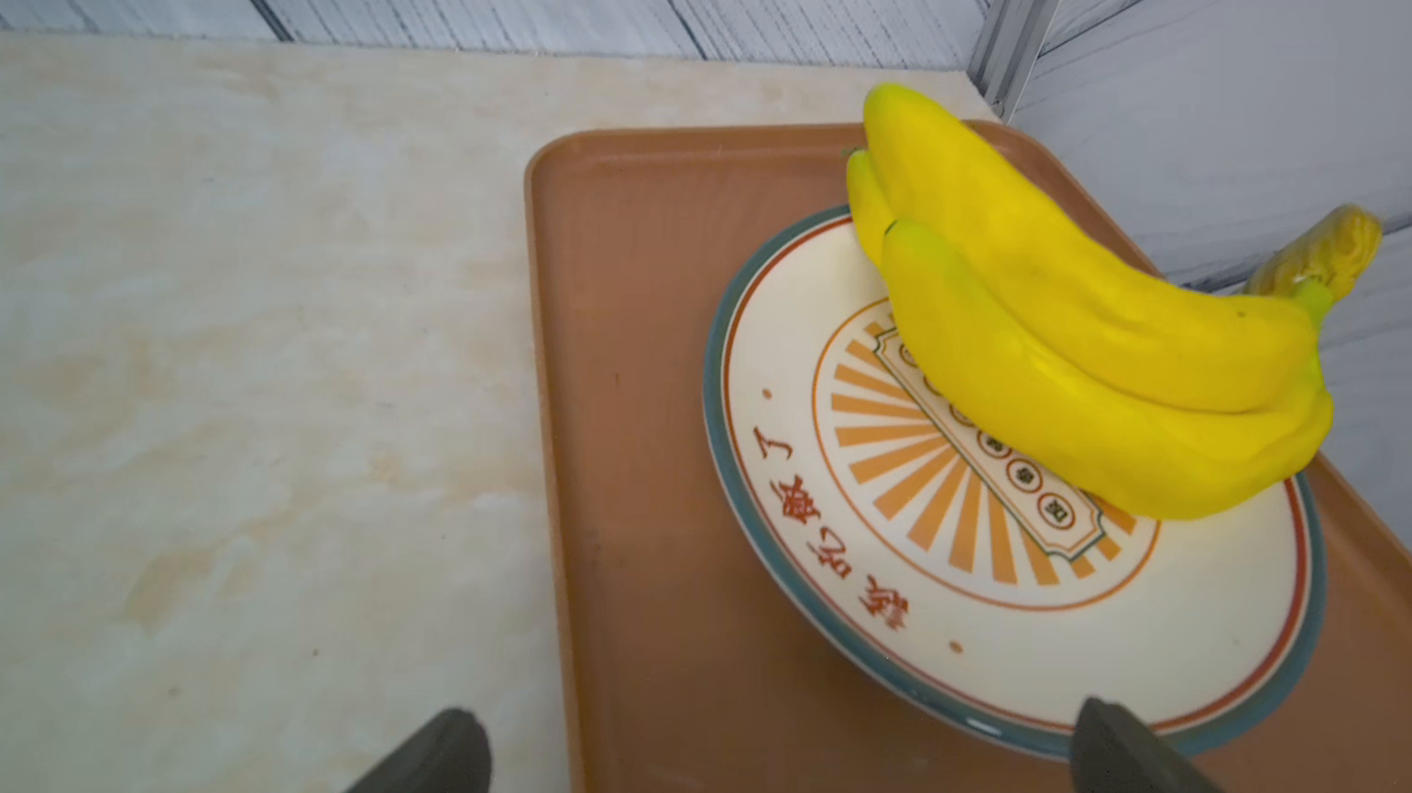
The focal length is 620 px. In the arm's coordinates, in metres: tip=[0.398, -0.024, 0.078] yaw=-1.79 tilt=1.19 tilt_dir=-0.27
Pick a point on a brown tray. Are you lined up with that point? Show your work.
Brown tray: pixel (681, 733)
Spot straight below the gripper: (751, 779)
Gap right in the image ≈ -0.016 m
Gap up in the image ≈ 0.008 m
Image right, in the arm's axes = (cos(yaw), sin(yaw)) = (cos(-1.79), sin(-1.79)) = (-0.217, -0.976)
Image up, in the arm's axes = (-sin(yaw), cos(yaw)) = (0.976, -0.217)
Move = gap right · image right + gap up · image up = -0.016 · (-0.217, -0.976) + 0.008 · (0.976, -0.217) = (0.011, 0.014) m
New position = tip + move = (0.398, -0.024) + (0.011, 0.014) = (0.409, -0.010) m
Length of the move = √(0.011² + 0.014²) = 0.018 m
Lined up (within 0.02 m)? 0.018 < 0.02, so yes
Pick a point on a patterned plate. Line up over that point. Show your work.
Patterned plate: pixel (868, 599)
Spot straight below the gripper: (751, 779)
Gap right in the image ≈ 0.026 m
Gap up in the image ≈ 0.034 m
Image right, in the arm's axes = (cos(yaw), sin(yaw)) = (cos(-1.79), sin(-1.79)) = (-0.217, -0.976)
Image up, in the arm's axes = (-sin(yaw), cos(yaw)) = (0.976, -0.217)
Move = gap right · image right + gap up · image up = 0.026 · (-0.217, -0.976) + 0.034 · (0.976, -0.217) = (0.028, -0.033) m
New position = tip + move = (0.398, -0.024) + (0.028, -0.033) = (0.426, -0.057) m
Length of the move = √(0.028² + (-0.033)²) = 0.043 m
Lined up already (within 0.02 m)? 0.043 ≥ 0.02, so no
